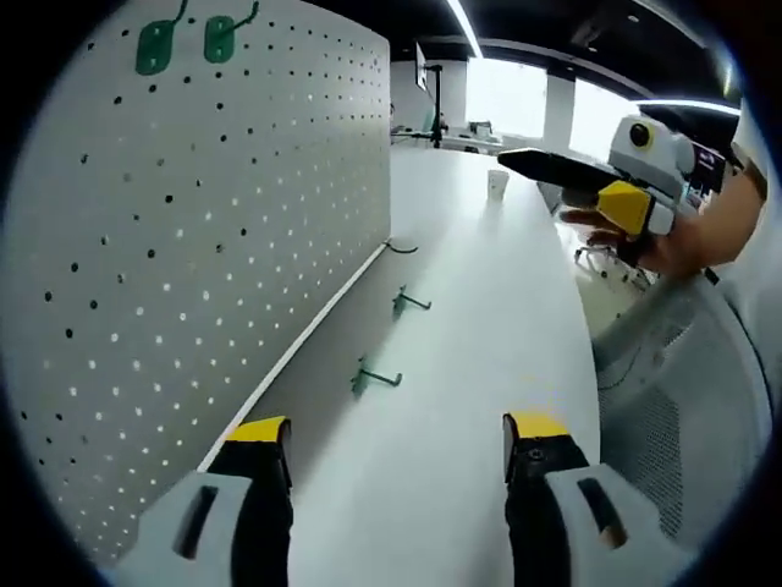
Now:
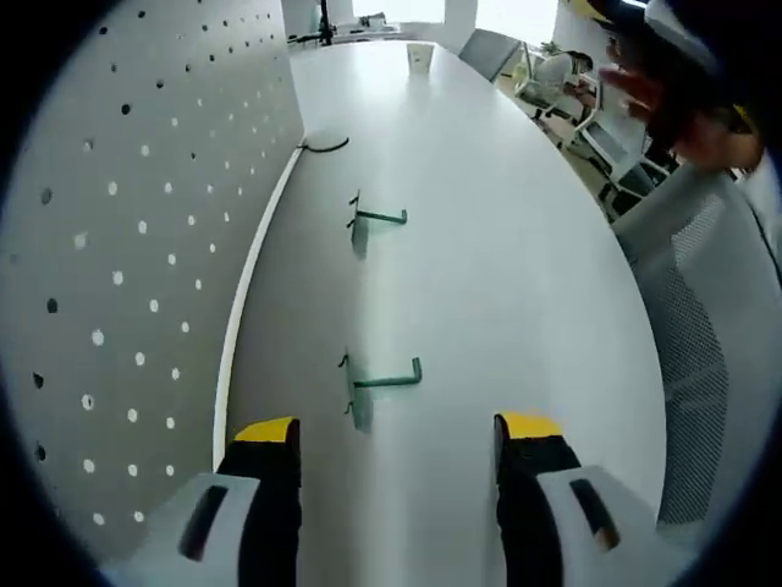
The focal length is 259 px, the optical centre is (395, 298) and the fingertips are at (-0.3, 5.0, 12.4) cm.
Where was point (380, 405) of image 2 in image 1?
[370, 388]
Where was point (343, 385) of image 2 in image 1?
[356, 370]
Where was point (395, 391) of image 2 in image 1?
[381, 384]
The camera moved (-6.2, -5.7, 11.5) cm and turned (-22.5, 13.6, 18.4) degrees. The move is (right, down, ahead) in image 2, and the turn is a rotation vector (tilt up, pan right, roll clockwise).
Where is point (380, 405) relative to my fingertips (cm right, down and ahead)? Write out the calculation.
Match in image 1: (370, 388)
Lens distortion: small
Without the rotation = (370, 388) rotated by (22.5, -13.6, -18.4) degrees = (323, 299)
Parallax in y = 299 − 405 = -106 px
Pixels from centre = 299 − 298 = 1 px
Depth = (focal length × move down − pixels from centre × move ahead) / parallax = (259 × (-5.7) − 1 × 11.5) / (-106) = (-1476.3 − 11.5) / (-106) = -1487.8 / (-106) = 14.0 cm
Right of the camera ≈ -0.8 cm
Down from the camera ≈ 6.2 cm
From the fingertips = (right, down, depth) − fingertips = (-0.8, 6.2, 14.0) − (-0.3, 5.0, 12.4) = (-0.5, 1.2, 1.6) cm
Would the fingertips close on that exact spot? no
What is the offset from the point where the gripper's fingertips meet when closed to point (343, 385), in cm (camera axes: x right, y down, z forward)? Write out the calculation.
Match in image 1: (356, 370)
Lens distortion: small
Without the rotation = (356, 370) rotated by (22.5, -13.6, -18.4) degrees = (302, 288)
Parallax in y = 288 − 385 = -97 px
Pixels from centre = 288 − 298 = -10 px
Depth = (focal length × move down − pixels from centre × move ahead) / parallax = (259 × (-5.7) − (-10) × 11.5) / (-97) = (-1476.3 − (-115)) / (-97) = -1361.3 / (-97) = 14.0 cm
Right of the camera ≈ -2.9 cm
Down from the camera ≈ 4.9 cm
From the fingertips = (right, down, depth) − fingertips = (-2.9, 4.9, 14.0) − (-0.3, 5.0, 12.4) = (-2.6, -0.1, 1.6) cm
Would the fingertips close on that exact spot? no
